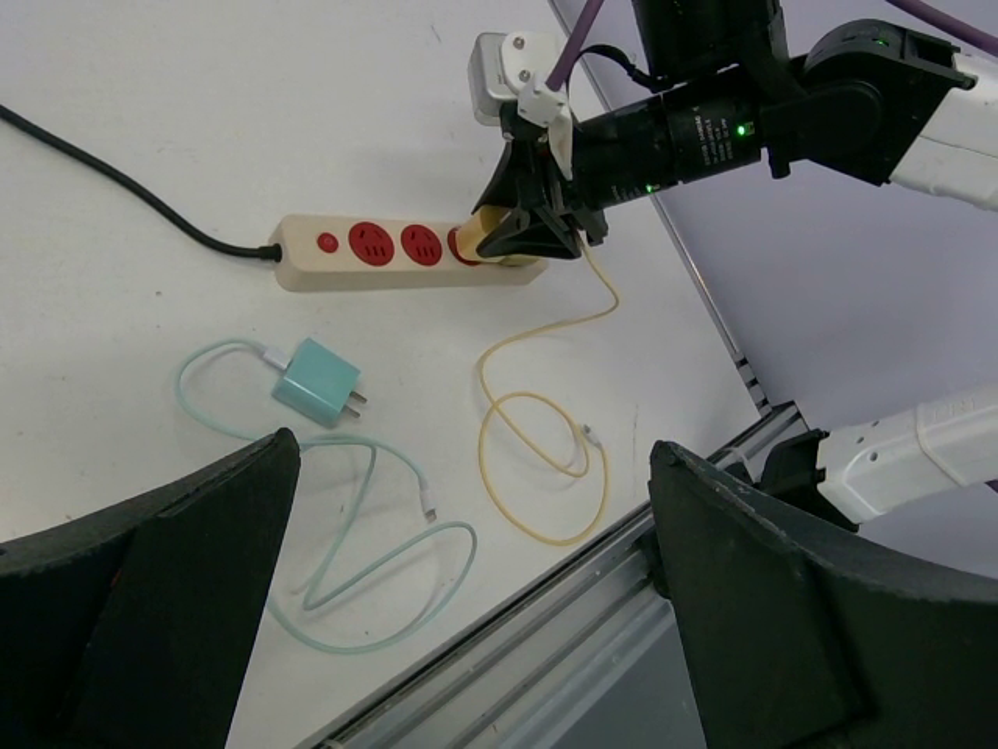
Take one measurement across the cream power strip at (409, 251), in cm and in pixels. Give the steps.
Physical size: about 5.1 cm
Endpoints: (409, 222), (409, 287)
Apparent size = 287 - 222 = 65 px
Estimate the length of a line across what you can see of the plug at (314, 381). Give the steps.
Physical size: about 6.6 cm
Endpoints: (266, 353), (348, 400)
Apparent size = sqrt((348 - 266)^2 + (400 - 353)^2) = 95 px
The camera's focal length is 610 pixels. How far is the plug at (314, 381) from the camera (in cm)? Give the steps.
Depth = focal length * physical size / apparent size = 610 * 6.6 / 95 = 42.4 cm
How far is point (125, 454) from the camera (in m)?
0.340
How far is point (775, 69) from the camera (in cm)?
31.9
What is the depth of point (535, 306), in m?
0.583
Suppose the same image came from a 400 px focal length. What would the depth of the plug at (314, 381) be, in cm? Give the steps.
Depth = focal length * physical size / apparent size = 400 * 6.6 / 95 = 27.8 cm
